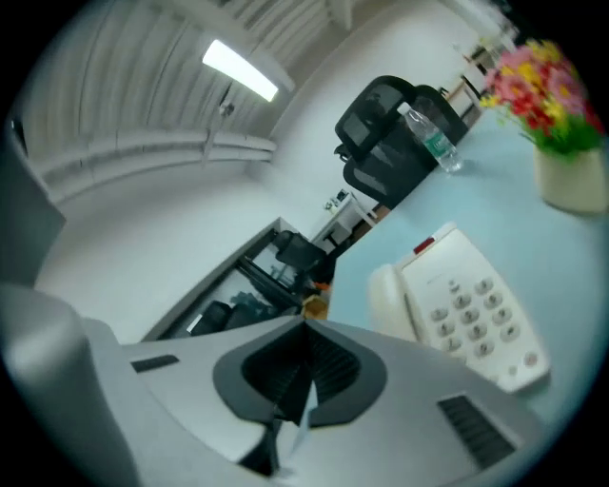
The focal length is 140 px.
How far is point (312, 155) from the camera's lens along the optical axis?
2431 mm

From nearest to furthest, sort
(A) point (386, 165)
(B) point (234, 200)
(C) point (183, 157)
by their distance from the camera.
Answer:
(A) point (386, 165) < (C) point (183, 157) < (B) point (234, 200)

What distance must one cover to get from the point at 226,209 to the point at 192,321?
1.435m

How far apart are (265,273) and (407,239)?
173.4 cm

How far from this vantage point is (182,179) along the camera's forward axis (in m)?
1.622

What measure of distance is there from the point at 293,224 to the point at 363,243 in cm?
206.5

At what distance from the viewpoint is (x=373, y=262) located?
0.390 metres

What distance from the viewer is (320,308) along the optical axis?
173.6 cm

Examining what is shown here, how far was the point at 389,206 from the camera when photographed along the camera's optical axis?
0.511m

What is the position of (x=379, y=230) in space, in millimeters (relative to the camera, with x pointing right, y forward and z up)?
(264, 478, 46)

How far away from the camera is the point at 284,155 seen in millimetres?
2574

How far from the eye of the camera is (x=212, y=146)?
147.5cm

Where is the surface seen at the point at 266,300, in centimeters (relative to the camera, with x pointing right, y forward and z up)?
(-48.2, 172.0, -71.7)

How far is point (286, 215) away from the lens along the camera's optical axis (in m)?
2.567

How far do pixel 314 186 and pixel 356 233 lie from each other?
48.04 inches

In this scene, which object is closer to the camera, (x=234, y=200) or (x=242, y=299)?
(x=242, y=299)

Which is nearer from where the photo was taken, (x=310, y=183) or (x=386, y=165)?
(x=386, y=165)

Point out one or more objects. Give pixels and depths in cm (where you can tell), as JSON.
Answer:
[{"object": "telephone", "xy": [472, 314]}, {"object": "handset", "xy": [391, 294], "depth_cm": 19.1}]
